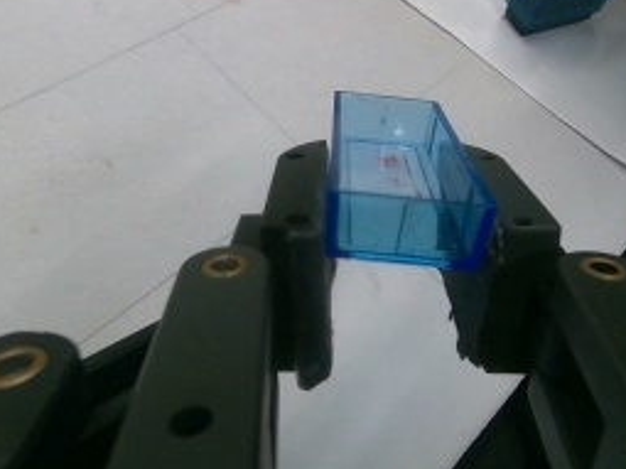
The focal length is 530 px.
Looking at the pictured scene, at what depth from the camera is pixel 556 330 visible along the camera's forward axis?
79 millimetres

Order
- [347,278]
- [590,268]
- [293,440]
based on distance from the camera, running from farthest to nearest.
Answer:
1. [347,278]
2. [293,440]
3. [590,268]

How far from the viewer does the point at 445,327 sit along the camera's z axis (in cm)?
18.6

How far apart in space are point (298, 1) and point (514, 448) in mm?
212

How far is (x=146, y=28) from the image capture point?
23.2cm

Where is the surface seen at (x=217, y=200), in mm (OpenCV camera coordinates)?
(-34, -13, 198)

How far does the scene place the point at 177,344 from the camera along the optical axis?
0.07 m

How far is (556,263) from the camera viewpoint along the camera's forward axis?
80 mm

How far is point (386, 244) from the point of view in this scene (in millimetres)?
91

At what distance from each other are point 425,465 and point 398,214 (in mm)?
108

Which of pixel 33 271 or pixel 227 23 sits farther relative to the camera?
pixel 227 23

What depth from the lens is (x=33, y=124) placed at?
203 mm

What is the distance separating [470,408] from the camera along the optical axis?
17.3cm

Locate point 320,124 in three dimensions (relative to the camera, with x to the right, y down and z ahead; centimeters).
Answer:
(0.4, -4.6, 22.2)

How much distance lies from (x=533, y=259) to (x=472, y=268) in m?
0.01

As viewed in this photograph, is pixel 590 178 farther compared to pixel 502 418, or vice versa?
pixel 590 178

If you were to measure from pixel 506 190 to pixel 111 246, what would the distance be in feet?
0.45

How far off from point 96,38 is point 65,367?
199 millimetres

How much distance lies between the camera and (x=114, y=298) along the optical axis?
17.6 centimetres

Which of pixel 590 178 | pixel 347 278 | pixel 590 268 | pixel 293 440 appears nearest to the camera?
pixel 590 268

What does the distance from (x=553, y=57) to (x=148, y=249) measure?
213 millimetres

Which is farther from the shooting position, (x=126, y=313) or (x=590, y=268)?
(x=126, y=313)

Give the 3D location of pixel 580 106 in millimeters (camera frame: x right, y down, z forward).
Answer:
(128, -61, 246)
